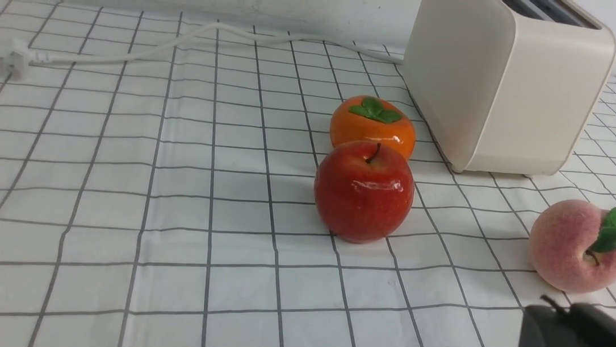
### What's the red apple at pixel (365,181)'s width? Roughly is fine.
0.08 meters

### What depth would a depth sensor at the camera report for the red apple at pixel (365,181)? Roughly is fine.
0.37 meters

